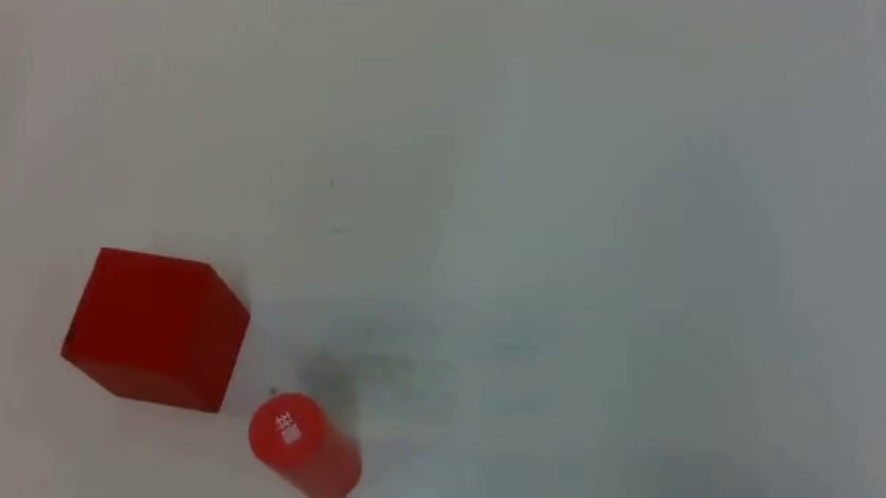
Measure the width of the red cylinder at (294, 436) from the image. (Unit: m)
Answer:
0.026 meters
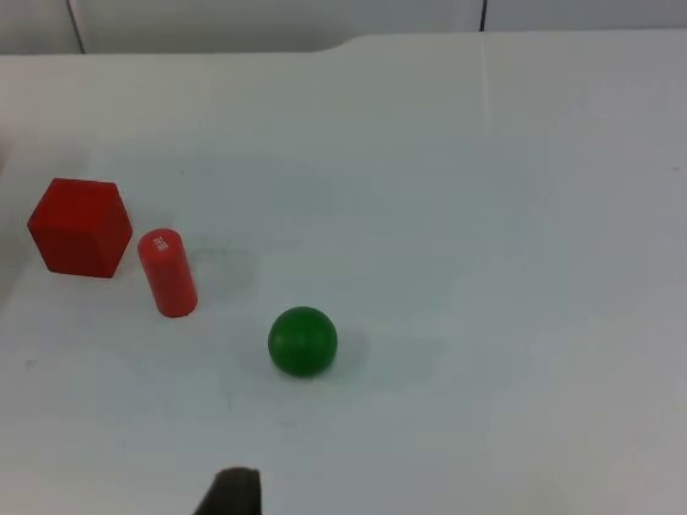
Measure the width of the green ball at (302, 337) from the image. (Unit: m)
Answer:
0.042 meters
